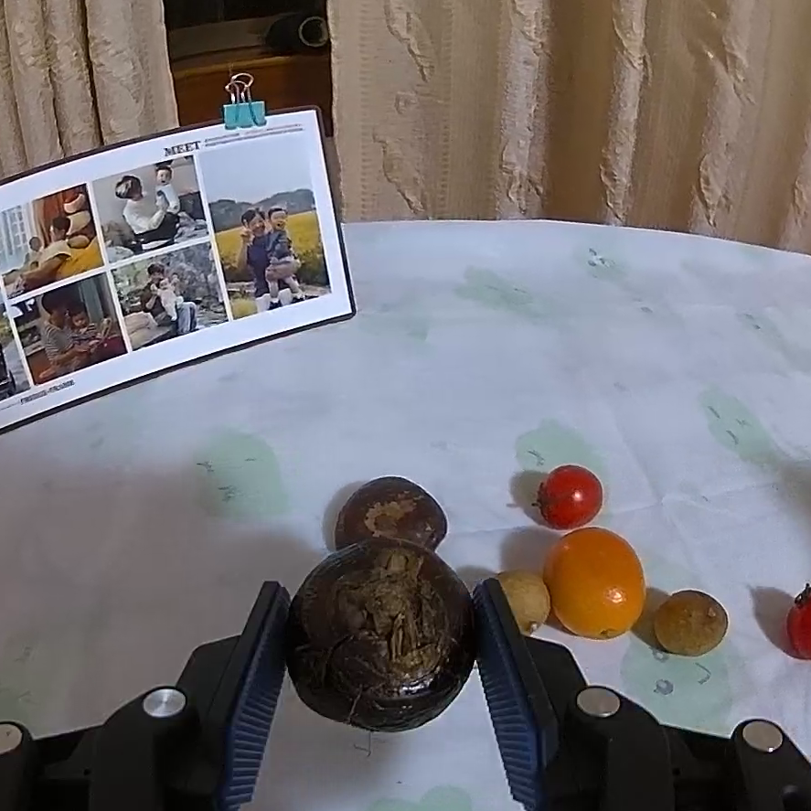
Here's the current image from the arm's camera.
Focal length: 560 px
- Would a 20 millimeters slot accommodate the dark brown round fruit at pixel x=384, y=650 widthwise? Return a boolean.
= false
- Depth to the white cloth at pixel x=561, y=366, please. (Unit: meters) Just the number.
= 0.317
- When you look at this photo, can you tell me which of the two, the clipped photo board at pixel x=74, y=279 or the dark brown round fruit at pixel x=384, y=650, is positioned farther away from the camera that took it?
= clipped photo board
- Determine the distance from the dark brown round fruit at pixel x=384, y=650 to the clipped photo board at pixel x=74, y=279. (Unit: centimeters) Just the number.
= 28.3
